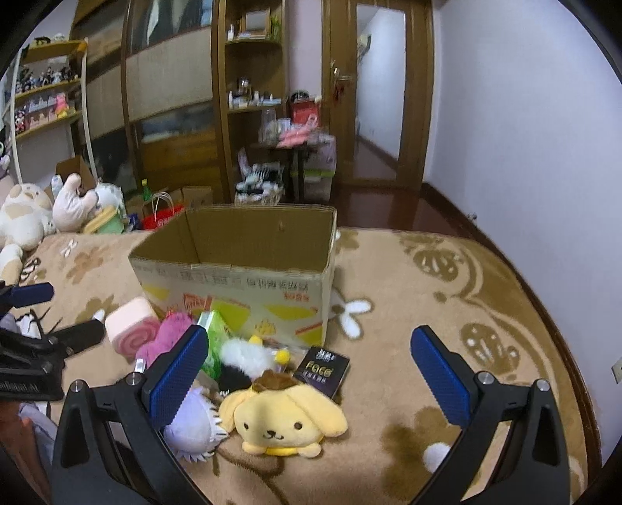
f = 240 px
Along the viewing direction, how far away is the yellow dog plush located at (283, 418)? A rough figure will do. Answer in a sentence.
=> It's 156 mm away.
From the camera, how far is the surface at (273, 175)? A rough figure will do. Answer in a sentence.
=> Its depth is about 1425 mm.
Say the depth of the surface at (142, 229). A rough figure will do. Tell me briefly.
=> Maybe 920 mm.
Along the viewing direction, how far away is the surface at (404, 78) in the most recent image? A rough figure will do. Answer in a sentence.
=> It's roughly 1422 mm from the lens.
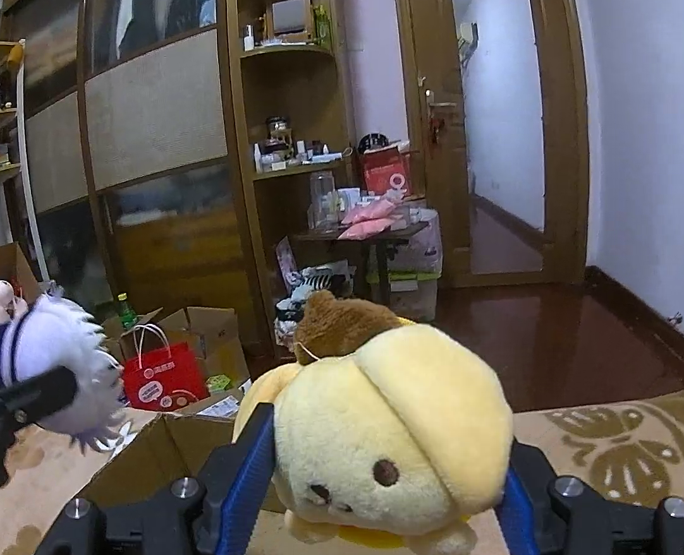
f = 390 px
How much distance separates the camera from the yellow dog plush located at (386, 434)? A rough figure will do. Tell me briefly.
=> Maybe 86 mm.
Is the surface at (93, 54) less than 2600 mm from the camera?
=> yes
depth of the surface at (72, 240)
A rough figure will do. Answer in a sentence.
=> Its depth is about 1551 mm.
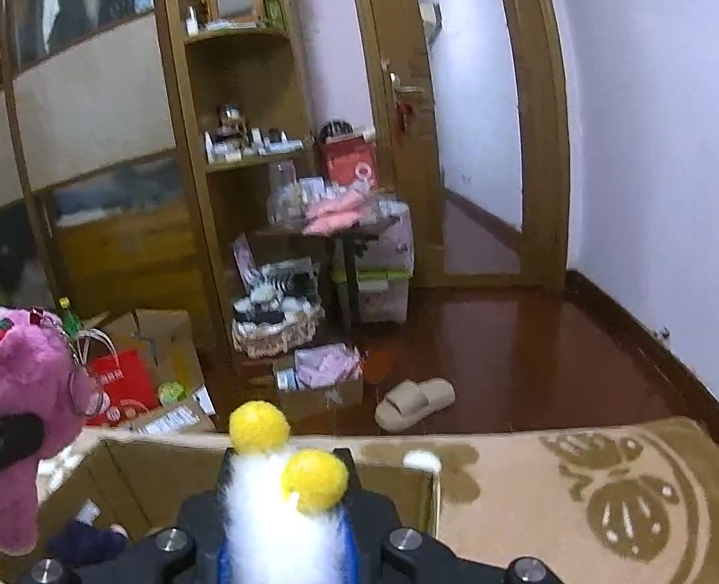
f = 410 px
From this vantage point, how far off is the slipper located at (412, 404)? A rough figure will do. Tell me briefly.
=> 1048 mm, roughly.
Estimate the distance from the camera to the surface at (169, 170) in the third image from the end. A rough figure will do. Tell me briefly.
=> Somewhere near 1336 mm.
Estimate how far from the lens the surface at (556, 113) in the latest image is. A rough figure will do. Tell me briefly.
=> 1655 mm or so.
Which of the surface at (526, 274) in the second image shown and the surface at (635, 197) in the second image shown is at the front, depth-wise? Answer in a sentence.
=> That would be the surface at (635, 197) in the second image shown.
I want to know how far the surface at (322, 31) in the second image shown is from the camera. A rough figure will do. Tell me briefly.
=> Looks like 1280 mm.
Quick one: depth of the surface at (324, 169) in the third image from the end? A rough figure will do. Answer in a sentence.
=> It's 1505 mm away.
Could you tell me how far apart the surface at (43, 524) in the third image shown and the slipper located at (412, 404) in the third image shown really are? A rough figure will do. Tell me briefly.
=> roughly 947 mm
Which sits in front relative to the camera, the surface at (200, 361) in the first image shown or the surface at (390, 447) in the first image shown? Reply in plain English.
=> Going with the surface at (200, 361) in the first image shown.
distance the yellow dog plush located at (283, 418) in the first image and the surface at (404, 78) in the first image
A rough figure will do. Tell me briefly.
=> Best guess: 2174 mm.
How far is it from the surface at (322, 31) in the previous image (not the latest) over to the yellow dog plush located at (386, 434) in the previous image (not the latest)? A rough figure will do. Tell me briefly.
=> Around 1549 mm, point to point.
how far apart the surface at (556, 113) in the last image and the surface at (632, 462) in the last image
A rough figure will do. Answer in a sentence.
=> They're about 1794 mm apart.
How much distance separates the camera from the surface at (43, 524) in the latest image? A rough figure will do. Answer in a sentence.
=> Its depth is about 176 mm.
